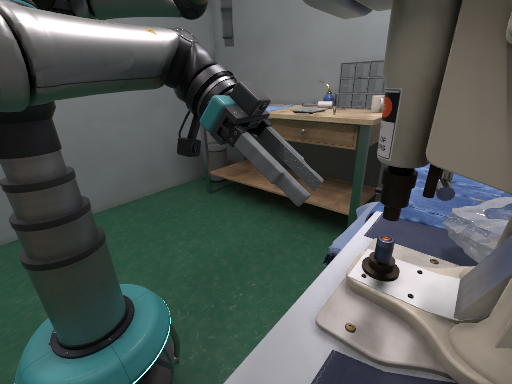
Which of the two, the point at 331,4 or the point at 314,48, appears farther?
the point at 314,48

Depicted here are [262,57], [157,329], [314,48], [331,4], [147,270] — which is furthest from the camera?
[262,57]

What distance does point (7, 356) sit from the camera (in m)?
1.014

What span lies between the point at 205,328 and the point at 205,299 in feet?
0.544

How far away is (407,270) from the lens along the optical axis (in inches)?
11.09

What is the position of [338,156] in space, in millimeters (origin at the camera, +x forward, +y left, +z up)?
(2142, -698, 300)

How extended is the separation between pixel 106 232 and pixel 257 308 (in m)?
1.319

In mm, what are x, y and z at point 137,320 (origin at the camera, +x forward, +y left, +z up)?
(687, 321, -349)

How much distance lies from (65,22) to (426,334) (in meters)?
0.386

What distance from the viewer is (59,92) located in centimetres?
19.7

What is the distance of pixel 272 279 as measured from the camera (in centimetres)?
137.6

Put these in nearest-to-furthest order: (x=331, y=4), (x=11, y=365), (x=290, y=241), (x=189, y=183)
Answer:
(x=331, y=4), (x=11, y=365), (x=290, y=241), (x=189, y=183)

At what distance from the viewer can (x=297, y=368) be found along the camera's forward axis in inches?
8.30

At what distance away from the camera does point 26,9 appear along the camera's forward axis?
0.573 feet

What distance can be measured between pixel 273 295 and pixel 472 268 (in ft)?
3.627

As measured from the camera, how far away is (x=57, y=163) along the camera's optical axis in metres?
0.504

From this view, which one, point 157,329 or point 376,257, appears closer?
point 376,257

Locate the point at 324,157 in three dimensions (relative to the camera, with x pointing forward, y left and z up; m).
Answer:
(2.229, -0.603, 0.304)

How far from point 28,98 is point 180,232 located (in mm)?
1747

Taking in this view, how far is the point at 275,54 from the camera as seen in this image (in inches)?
87.66

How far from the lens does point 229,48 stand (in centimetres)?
253.5

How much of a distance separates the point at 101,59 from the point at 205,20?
281.9cm

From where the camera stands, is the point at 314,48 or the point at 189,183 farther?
the point at 189,183
